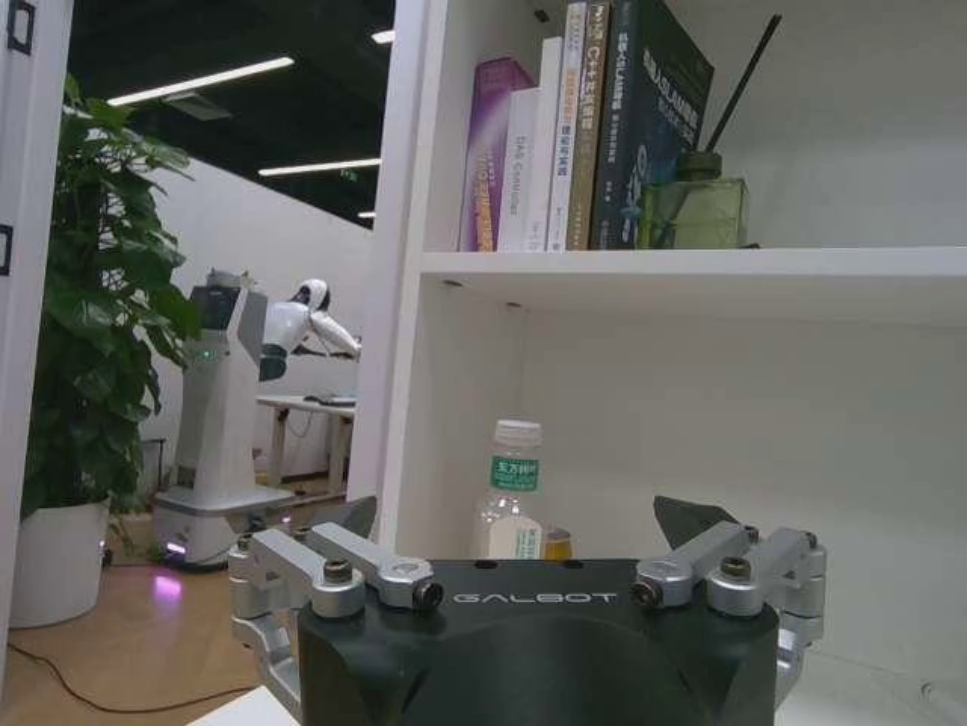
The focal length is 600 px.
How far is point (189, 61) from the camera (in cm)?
526.7
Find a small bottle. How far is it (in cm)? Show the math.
Position in the image: (692, 212)
Opposite edges: (642, 200), (747, 200)
Size in the image = 747 - 642 = 105 px
Physical size: about 9.0 cm
Depth = focal length * physical size / size in the image = 600 * 9.0 / 105 = 51.4 cm
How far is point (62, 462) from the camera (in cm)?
206.3
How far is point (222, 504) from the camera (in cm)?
263.2
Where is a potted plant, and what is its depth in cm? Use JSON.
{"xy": [112, 301], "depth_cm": 194.9}
